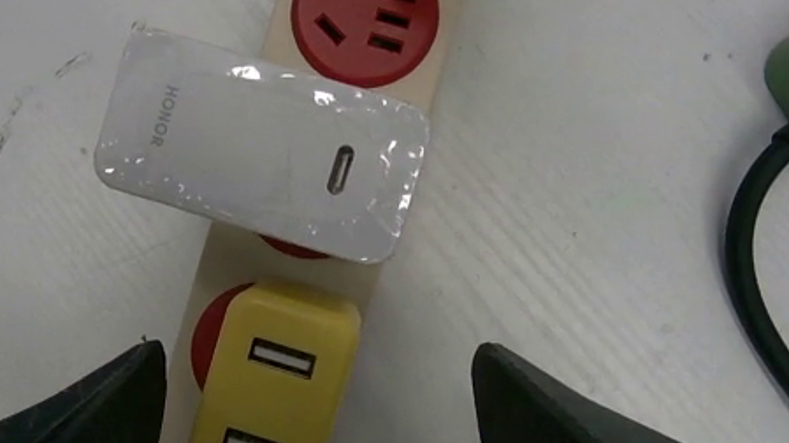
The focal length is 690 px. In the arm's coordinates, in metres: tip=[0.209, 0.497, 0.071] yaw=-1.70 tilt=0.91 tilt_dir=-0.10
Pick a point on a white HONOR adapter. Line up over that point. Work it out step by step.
White HONOR adapter: pixel (297, 157)
Spot straight below the gripper: (318, 361)
Error right in the picture ~ -0.001 m
Error up in the picture ~ 0.037 m
Picture right, in the arm's axes = (cos(yaw), sin(yaw)) = (cos(-1.70), sin(-1.70)) = (-0.129, -0.992)
Picture up, in the arm's axes = (-sin(yaw), cos(yaw)) = (0.992, -0.129)
Move = error right * picture right + error up * picture up = -0.001 * (-0.129, -0.992) + 0.037 * (0.992, -0.129) = (0.037, -0.004) m
Target = tip + move = (0.209, 0.497) + (0.037, -0.004) = (0.246, 0.493) m
Distance to move = sqrt(0.037**2 + (-0.004)**2) = 0.037 m
Lined up to begin with (within 0.02 m)? 0.037 >= 0.02, so no
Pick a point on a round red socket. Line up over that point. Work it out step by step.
Round red socket: pixel (364, 4)
Spot straight below the gripper: (318, 361)
Error right in the picture ~ 0.010 m
Error up in the picture ~ 0.085 m
Picture right, in the arm's axes = (cos(yaw), sin(yaw)) = (cos(-1.70), sin(-1.70)) = (-0.129, -0.992)
Picture up, in the arm's axes = (-sin(yaw), cos(yaw)) = (0.992, -0.129)
Move = error right * picture right + error up * picture up = 0.010 * (-0.129, -0.992) + 0.085 * (0.992, -0.129) = (0.083, -0.021) m
Target = tip + move = (0.209, 0.497) + (0.083, -0.021) = (0.292, 0.476) m
Distance to move = sqrt(0.083**2 + (-0.021)**2) = 0.086 m
Lined up to begin with (within 0.02 m)? 0.086 >= 0.02, so no
